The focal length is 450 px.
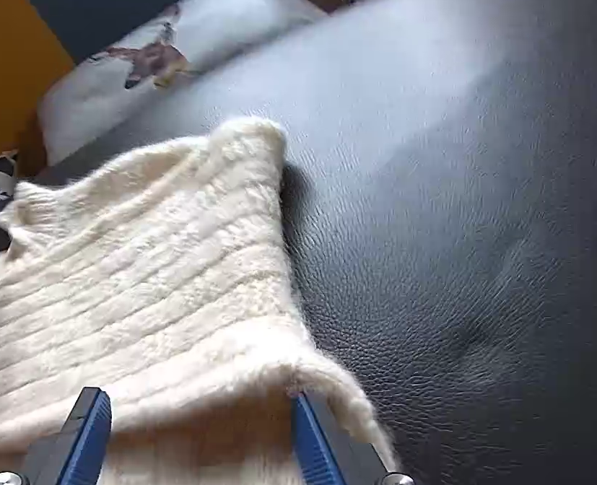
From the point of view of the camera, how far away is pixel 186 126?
0.302 m

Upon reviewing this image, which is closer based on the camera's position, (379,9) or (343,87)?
(343,87)

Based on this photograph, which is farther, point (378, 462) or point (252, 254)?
point (252, 254)

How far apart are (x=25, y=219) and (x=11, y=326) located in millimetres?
98

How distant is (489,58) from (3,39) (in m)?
0.831

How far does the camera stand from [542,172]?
7.10 inches

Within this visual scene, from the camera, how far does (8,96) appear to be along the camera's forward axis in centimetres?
70.7

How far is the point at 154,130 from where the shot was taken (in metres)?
0.316

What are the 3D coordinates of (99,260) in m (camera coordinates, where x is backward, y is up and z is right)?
(-0.210, -0.009, -0.101)

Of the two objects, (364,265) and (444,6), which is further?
(444,6)

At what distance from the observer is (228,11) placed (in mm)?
614

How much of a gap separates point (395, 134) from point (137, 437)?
0.612 ft

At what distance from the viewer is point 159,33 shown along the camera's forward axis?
626mm

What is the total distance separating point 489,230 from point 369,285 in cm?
5.6

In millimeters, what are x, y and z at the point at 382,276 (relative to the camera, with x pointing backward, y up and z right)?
(-173, -13, 33)

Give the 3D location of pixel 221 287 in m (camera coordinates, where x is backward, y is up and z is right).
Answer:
(-0.167, -0.017, -0.029)

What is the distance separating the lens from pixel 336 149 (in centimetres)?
23.1

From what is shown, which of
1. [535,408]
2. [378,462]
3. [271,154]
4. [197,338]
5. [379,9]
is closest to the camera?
[378,462]

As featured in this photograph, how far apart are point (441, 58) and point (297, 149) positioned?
12.0cm

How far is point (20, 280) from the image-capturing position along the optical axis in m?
0.221

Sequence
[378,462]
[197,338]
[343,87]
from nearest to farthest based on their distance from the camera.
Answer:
[378,462] < [197,338] < [343,87]

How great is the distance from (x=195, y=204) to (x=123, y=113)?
1.523 feet

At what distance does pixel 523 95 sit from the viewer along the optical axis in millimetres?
216
